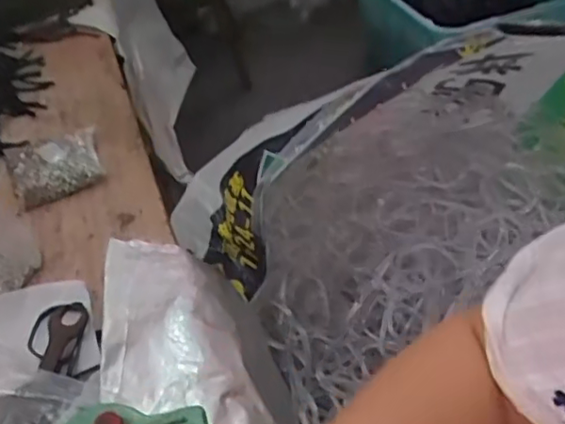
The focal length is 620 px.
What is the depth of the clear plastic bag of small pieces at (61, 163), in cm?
93.0
